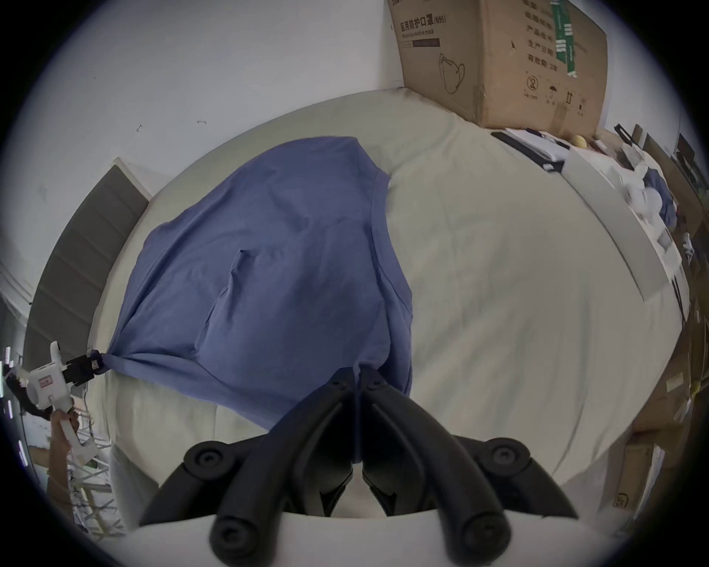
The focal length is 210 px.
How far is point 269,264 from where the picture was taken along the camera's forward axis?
232 mm

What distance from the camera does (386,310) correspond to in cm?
17.4

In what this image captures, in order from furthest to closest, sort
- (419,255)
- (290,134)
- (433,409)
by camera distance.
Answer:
(290,134) → (419,255) → (433,409)

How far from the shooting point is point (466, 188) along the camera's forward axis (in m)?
0.231

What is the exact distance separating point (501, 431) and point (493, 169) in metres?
0.332

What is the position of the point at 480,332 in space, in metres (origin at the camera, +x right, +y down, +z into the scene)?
(0.104, 0.040, 0.150)

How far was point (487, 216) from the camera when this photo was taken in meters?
0.204

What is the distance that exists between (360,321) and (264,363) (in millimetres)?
101

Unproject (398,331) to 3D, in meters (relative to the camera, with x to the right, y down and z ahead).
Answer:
(0.035, 0.037, 0.161)

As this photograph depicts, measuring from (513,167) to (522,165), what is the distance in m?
0.027

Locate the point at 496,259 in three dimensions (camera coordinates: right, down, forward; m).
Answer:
(0.140, -0.024, 0.177)

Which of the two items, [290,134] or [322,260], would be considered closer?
[322,260]

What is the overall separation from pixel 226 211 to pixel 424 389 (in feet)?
1.148

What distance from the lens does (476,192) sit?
0.225m

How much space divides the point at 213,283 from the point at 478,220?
335 mm

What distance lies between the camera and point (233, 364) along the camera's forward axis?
186mm

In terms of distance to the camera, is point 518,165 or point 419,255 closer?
point 419,255

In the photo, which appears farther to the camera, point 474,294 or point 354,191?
point 354,191

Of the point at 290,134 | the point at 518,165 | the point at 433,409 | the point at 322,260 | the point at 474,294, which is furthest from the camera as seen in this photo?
the point at 290,134

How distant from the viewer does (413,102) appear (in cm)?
46.4

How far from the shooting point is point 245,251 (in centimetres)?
24.8

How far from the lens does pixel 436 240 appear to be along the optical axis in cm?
20.1

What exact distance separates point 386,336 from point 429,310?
0.141 feet
